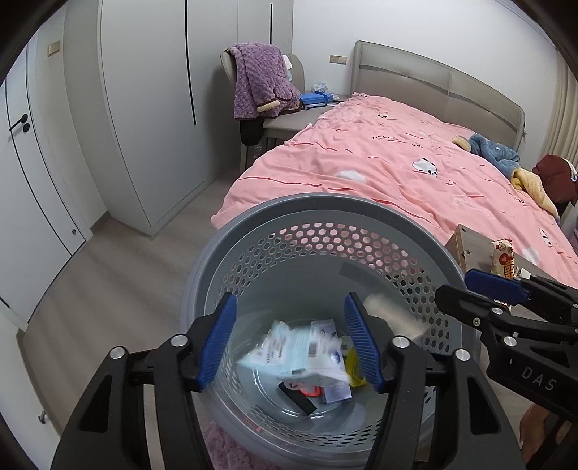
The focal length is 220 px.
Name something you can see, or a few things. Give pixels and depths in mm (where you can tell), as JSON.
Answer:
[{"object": "red-and-yellow snack wrapper", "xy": [502, 257]}, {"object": "purple blanket", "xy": [260, 83], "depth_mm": 885}, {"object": "blurred light-blue packet", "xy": [293, 354]}, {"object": "pink cover", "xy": [397, 170], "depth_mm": 524}, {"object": "grey perforated trash basket", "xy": [325, 217], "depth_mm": 259}]

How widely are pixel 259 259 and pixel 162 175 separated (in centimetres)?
108.7

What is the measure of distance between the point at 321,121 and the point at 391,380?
3.493ft

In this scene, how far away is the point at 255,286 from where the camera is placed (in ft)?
0.894

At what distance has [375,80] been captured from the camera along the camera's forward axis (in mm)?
1506

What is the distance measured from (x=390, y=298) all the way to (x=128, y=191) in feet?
3.988

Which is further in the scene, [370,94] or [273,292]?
[370,94]

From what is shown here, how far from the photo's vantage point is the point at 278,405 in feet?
0.960

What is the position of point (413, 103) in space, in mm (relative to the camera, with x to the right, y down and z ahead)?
(1123, -1312, 1489)

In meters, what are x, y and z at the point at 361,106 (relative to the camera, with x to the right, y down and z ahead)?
(0.483, -0.949, 1.229)

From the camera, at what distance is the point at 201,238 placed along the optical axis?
1.109 meters

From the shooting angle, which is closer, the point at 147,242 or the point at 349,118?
the point at 349,118

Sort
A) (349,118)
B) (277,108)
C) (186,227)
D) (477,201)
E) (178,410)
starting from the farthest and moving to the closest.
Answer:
(186,227)
(277,108)
(349,118)
(477,201)
(178,410)

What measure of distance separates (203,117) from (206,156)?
26.3 centimetres

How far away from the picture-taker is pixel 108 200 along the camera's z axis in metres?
1.069

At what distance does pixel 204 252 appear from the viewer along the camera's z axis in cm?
17.5

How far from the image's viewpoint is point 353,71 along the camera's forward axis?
1524 millimetres

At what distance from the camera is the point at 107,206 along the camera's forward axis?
3.704 feet
